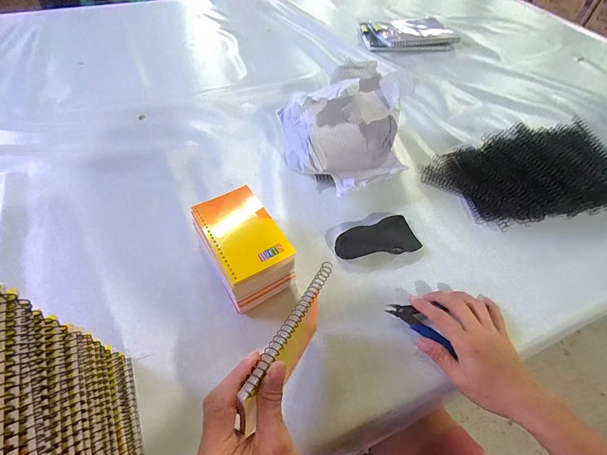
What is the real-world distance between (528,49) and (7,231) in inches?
47.48

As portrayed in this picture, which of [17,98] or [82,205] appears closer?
[82,205]

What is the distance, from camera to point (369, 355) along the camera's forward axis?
36.3cm

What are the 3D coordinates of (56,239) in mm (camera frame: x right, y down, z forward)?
(-343, 17, 446)

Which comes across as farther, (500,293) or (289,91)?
(289,91)

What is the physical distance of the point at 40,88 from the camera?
27.23 inches

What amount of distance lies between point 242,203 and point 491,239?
0.359 meters

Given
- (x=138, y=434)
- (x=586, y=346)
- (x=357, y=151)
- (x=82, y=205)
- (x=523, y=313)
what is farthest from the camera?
(x=586, y=346)

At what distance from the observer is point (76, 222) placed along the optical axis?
1.530 ft

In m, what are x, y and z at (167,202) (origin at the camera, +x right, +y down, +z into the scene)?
(-0.213, -0.040, 0.501)

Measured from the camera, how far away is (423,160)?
1.863 ft

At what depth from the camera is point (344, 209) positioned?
0.501m

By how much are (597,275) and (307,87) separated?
61.7cm

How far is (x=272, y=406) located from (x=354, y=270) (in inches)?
8.96

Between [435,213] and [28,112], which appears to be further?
[28,112]

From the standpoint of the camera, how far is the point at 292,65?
0.799 m

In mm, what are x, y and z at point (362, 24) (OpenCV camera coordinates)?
(158, -545, 860)

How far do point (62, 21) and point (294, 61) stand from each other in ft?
2.146

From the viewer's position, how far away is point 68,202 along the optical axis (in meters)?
0.489

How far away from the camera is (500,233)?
46.6 cm

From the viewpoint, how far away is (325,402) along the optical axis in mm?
331

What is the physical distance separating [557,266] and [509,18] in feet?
3.047

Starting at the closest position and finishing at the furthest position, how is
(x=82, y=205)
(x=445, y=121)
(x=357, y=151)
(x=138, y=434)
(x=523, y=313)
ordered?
(x=138, y=434), (x=523, y=313), (x=82, y=205), (x=357, y=151), (x=445, y=121)
